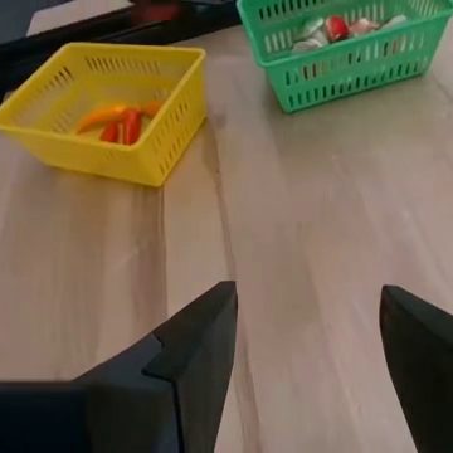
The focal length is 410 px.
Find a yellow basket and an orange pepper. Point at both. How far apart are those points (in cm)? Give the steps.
Yellow basket: at (93, 76), depth: about 39.1 cm
Orange pepper: at (108, 113), depth: about 37.3 cm
Gap across the image: about 4.8 cm
Depth gap = 39.1 - 37.3 = 1.8 cm
Distance = sqrt(gap across the image^2 + depth gap^2) = sqrt(4.8^2 + 1.8^2) = 5.1 cm
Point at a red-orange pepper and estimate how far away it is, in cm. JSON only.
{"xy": [134, 125], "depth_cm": 35.6}
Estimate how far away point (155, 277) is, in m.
0.274
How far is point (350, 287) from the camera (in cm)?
24.4
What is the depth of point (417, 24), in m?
0.291
